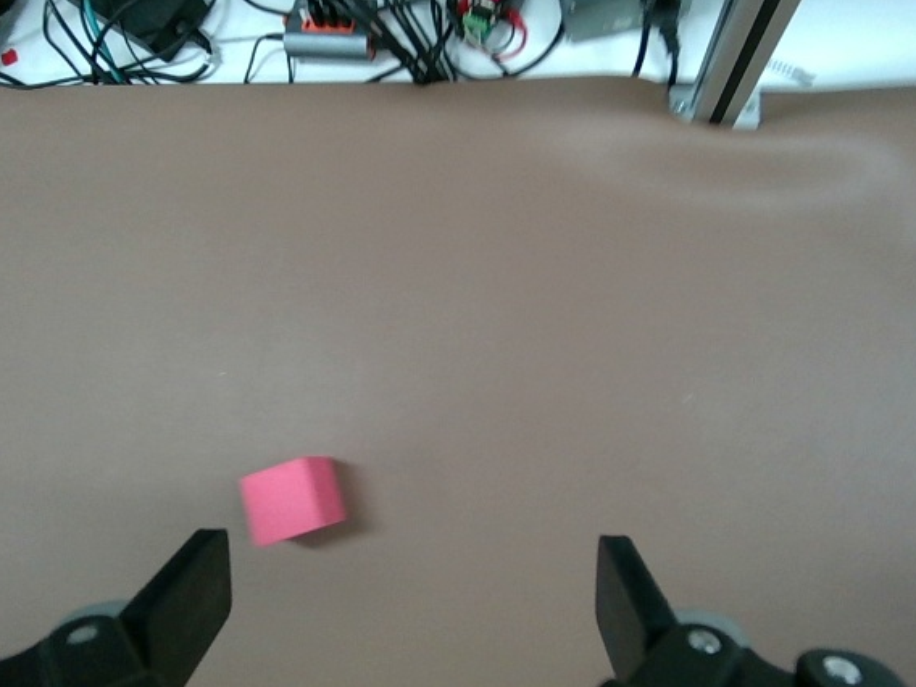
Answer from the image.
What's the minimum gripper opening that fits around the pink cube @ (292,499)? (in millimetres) 78
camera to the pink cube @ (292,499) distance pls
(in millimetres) 512
